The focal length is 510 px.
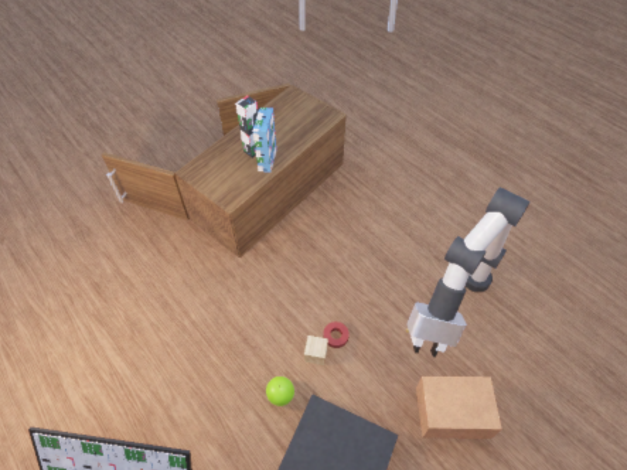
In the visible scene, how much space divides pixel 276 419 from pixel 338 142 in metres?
0.847

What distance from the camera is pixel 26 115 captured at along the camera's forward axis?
189.3cm

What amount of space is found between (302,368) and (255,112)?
2.249 ft

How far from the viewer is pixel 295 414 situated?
126.6 cm

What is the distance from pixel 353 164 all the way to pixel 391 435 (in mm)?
881

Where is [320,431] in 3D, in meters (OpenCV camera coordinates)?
(0.015, 0.455, 1.204)

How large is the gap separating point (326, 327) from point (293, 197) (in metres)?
0.430

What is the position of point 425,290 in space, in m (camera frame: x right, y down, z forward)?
(0.314, 0.156, 1.460)

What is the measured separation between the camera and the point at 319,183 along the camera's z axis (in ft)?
5.477

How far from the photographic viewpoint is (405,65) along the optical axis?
2037 mm

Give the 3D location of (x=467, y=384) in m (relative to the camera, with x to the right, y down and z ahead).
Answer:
(0.358, 0.347, 1.222)

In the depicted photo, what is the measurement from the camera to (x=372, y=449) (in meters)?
1.183

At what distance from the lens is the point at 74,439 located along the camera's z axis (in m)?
1.043

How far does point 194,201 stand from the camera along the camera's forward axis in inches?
57.63

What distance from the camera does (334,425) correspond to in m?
1.212

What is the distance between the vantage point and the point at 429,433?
1.207 m
